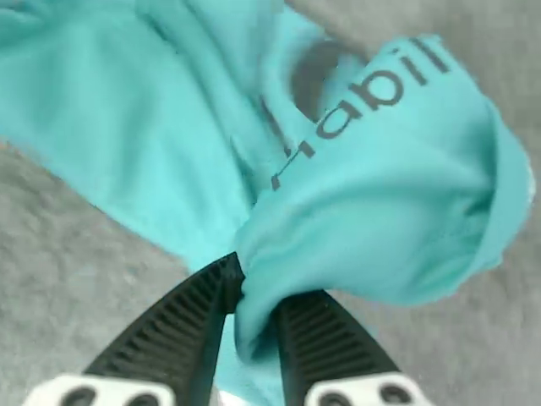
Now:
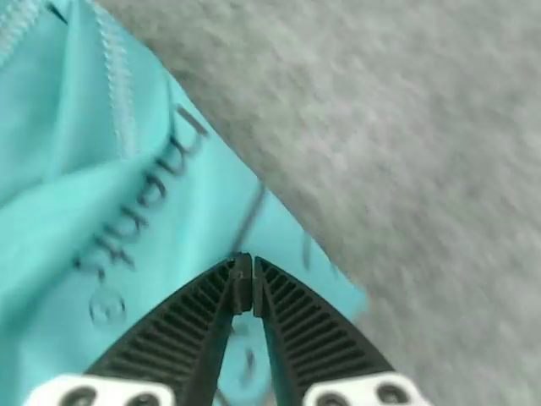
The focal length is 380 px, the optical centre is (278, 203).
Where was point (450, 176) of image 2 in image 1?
out of view
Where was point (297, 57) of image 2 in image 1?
out of view
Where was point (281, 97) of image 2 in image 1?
out of view
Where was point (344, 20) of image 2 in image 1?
out of view
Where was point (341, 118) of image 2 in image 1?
out of view
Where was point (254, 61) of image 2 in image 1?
out of view
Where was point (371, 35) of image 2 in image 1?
out of view
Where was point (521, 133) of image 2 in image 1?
out of view
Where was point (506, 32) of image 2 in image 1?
out of view
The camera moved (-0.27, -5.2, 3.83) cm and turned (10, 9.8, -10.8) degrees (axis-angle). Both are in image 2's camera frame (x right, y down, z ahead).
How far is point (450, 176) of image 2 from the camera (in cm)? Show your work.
In image 1: out of view, so can't triangulate
Estimated depth ≈ 15.8 cm
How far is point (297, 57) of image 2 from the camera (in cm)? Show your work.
In image 1: out of view, so can't triangulate
Estimated depth ≈ 14.2 cm
